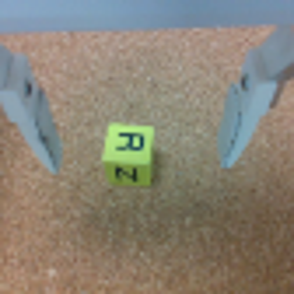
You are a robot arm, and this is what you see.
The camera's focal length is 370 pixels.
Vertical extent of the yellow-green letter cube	0.04 m
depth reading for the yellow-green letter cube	0.26 m
